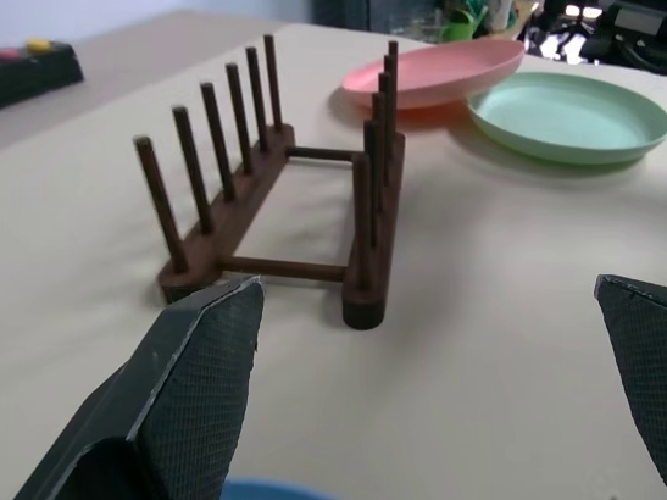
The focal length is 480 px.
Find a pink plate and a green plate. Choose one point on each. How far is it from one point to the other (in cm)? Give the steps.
Pink plate: at (442, 84), depth: about 42.7 cm
Green plate: at (555, 117), depth: about 49.2 cm
Offset across the image: about 12.5 cm
Depth offset = 49.2 - 42.7 = 6.5 cm
Straight-line distance = sqrt(offset across the image^2 + depth offset^2) = sqrt(12.5^2 + 6.5^2) = 14.1 cm
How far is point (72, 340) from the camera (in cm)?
24.9
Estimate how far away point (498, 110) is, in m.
0.499
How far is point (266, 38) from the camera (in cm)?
36.1
